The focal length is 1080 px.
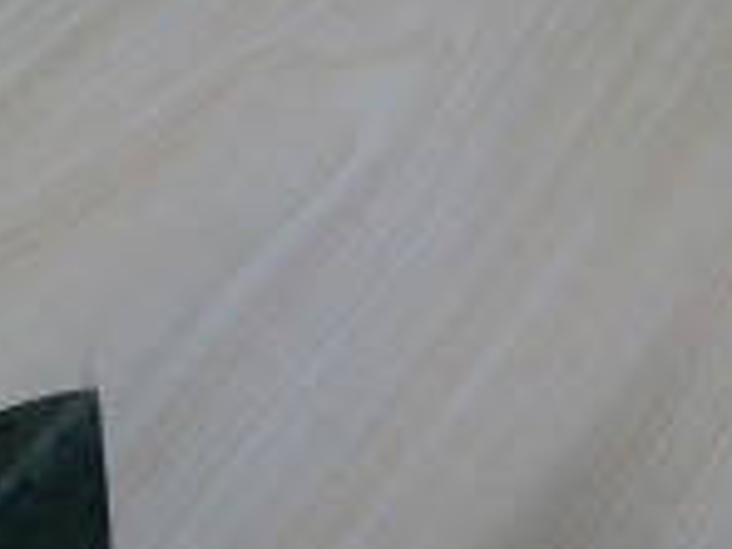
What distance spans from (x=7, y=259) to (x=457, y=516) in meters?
0.088

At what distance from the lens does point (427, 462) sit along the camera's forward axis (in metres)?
0.170

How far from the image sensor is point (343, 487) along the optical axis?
0.167 meters

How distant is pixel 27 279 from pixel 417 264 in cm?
6.7

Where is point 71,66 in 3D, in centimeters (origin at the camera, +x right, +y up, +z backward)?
(-5.5, 3.9, -21.1)

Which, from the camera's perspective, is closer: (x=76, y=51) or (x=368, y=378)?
(x=368, y=378)

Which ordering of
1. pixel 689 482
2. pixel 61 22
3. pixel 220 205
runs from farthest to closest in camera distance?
pixel 61 22
pixel 220 205
pixel 689 482

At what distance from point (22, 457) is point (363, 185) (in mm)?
121

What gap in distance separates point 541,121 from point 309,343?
66mm

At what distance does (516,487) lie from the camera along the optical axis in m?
0.168

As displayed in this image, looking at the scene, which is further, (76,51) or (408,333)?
(76,51)

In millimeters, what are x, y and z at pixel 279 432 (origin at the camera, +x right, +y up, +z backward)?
(-14, -26, -172)

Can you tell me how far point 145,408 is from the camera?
174 mm

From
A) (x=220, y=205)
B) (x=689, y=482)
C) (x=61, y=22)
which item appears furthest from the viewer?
(x=61, y=22)

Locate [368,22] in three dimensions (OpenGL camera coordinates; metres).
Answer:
(0.001, 0.050, -0.220)

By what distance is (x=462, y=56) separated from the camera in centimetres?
21.6

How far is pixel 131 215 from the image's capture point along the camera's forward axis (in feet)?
0.635

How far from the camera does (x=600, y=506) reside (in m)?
0.167

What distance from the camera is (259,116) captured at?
206 millimetres

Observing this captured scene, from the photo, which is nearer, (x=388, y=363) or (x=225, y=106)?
(x=388, y=363)

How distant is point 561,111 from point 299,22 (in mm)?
55

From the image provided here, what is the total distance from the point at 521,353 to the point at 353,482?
0.121 ft

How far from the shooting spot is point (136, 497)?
0.166 meters
